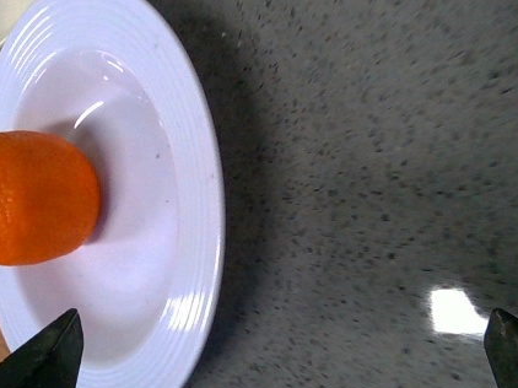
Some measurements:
**Question:** Should the TCP slide left or right to align with the plate at x=92, y=70?
**Answer:** left

**Question:** would 20 cm of forward travel leave the gripper short of the orange at x=21, y=205
True or false?
**Answer:** false

**Question:** To grab the orange at x=21, y=205, do I steer left or right?
**Answer:** left

